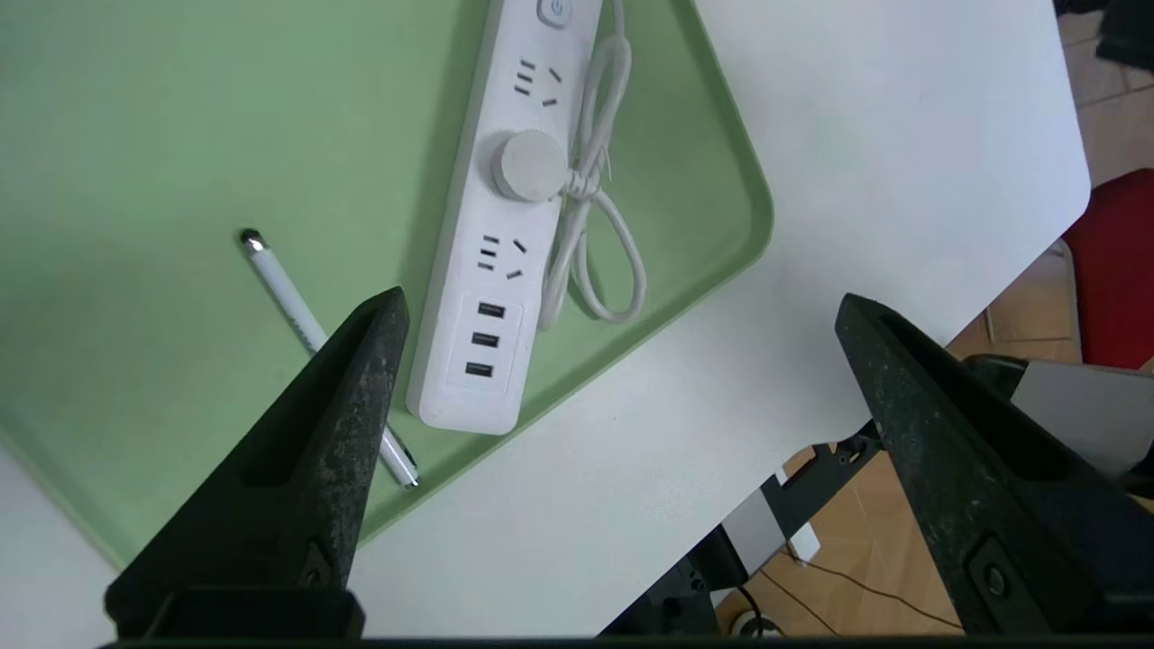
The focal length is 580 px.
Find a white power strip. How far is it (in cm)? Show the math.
Location: (482, 303)
Edges: (448, 199), (557, 221)
Apparent span = √((557 - 448)² + (221 - 199)²) = 111 px
Real span ≈ 5.2 cm
Depth = focal length · real span / apparent span = 580 · 5.2 / 111 = 27.2 cm
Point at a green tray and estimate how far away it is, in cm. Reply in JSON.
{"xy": [210, 115], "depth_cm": 24.7}
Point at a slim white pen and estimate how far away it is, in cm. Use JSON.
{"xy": [394, 453], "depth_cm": 27.9}
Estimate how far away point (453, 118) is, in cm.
29.2
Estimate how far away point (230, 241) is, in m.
0.252
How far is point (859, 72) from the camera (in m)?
0.422
